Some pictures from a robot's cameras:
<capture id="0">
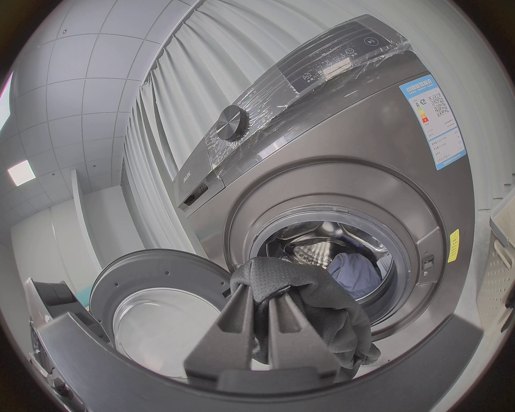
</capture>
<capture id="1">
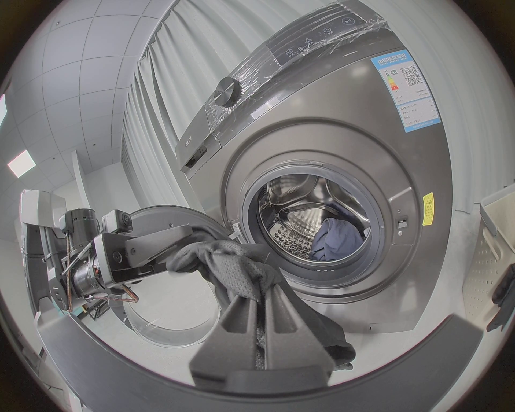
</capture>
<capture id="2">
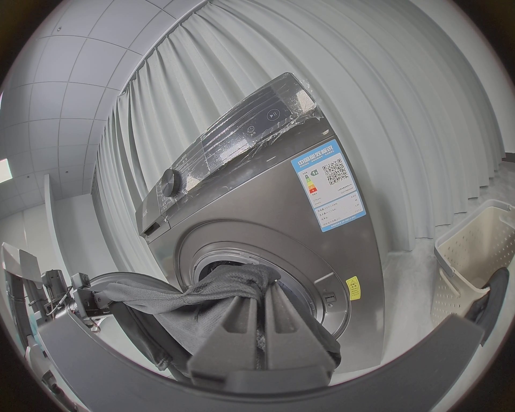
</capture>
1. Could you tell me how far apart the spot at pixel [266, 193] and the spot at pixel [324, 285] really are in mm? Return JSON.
{"value_mm": 186}
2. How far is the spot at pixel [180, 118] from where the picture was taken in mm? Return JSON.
{"value_mm": 871}
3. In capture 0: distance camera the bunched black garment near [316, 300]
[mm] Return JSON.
{"value_mm": 69}
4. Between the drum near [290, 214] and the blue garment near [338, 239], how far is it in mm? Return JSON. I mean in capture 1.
{"value_mm": 269}
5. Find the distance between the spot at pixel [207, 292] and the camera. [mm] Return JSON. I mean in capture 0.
{"value_mm": 277}
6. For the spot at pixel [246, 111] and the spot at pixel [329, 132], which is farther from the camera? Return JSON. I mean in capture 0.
{"value": "spot at pixel [246, 111]"}
